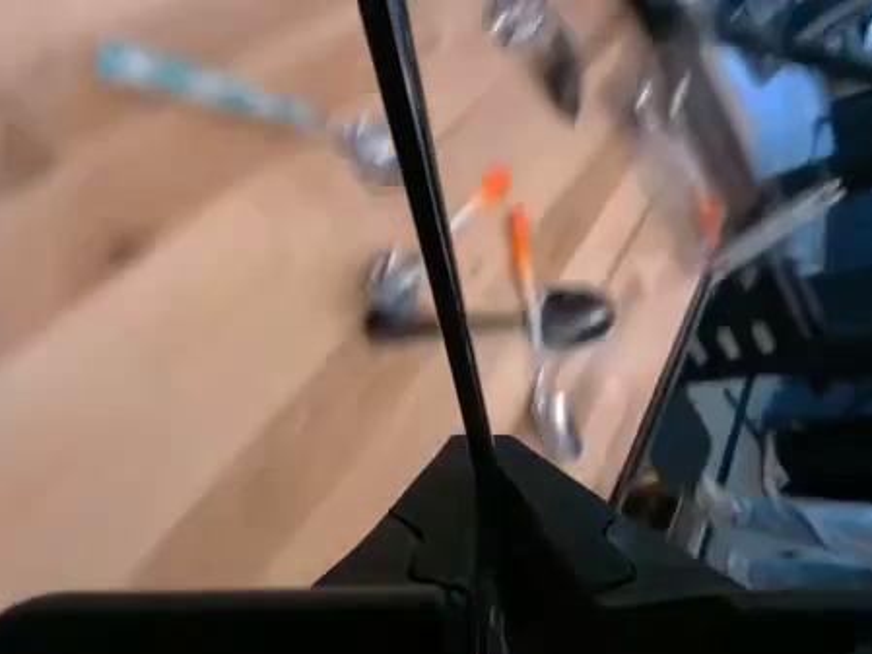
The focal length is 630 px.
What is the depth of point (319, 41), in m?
0.339
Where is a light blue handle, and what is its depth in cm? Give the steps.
Location: (133, 66)
Endpoints: (100, 57), (318, 115)
Apparent span = sqrt((318 - 100)^2 + (115 - 57)^2) = 226 px
Actual span ≈ 10.4 cm
Distance from the camera = focal length * actual span / apparent span = 630 * 10.4 / 226 = 29.0 cm
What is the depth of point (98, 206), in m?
0.250
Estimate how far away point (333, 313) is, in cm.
32.0
